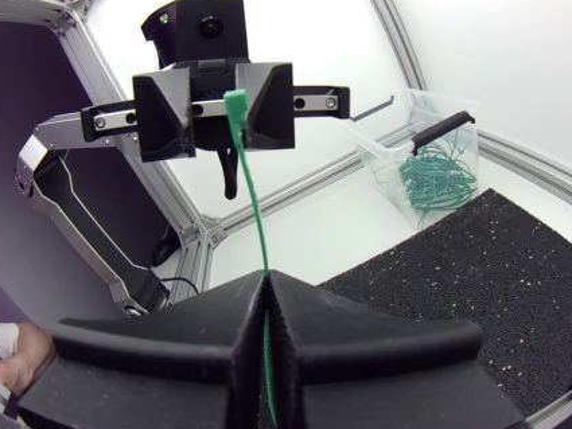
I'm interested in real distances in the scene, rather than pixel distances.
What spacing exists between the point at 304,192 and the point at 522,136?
554 mm

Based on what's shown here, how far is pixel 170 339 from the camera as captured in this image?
0.040 metres

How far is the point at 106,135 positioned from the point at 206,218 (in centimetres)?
67.9

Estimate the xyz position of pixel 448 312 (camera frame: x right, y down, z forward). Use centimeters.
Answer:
(20.4, 12.5, 33.1)

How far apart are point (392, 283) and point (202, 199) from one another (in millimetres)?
572

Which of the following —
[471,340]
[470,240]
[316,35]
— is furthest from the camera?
[316,35]

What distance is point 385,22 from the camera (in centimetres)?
63.7

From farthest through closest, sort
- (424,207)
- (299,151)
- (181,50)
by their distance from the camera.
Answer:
(299,151)
(424,207)
(181,50)

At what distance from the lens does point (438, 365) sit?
0.129 feet

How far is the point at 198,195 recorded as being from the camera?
81.4 cm

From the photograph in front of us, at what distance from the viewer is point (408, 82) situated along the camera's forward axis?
2.384 ft

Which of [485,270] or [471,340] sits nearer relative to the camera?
[471,340]

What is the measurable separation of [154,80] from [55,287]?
63.49 inches

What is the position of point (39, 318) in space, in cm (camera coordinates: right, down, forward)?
(-114.4, 51.6, 103.2)

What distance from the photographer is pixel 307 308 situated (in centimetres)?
6.3

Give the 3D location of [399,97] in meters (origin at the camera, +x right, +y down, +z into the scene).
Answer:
(0.256, -0.257, 0.615)

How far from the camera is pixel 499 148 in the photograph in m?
0.497

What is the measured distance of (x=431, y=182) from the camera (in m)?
0.469

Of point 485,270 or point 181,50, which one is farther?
point 485,270

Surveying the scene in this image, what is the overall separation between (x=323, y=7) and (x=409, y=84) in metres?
0.306

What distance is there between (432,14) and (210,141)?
2.051 ft

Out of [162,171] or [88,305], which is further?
[88,305]

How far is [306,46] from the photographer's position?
26.41 inches
